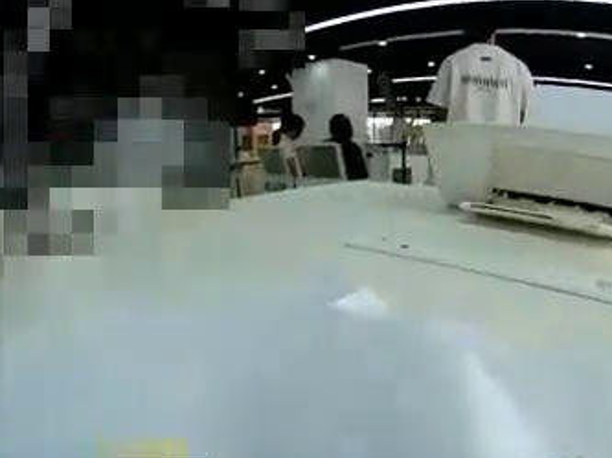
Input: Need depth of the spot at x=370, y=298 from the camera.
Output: 25.7 cm
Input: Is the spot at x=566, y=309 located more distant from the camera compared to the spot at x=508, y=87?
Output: no
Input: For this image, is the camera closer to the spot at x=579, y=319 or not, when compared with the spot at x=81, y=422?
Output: no
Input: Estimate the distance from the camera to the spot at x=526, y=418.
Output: 12.1 cm
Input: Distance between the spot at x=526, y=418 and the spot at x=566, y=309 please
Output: 13.0 cm
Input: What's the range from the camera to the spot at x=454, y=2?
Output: 339.8 cm
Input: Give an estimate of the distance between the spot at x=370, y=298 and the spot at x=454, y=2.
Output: 427.0 cm
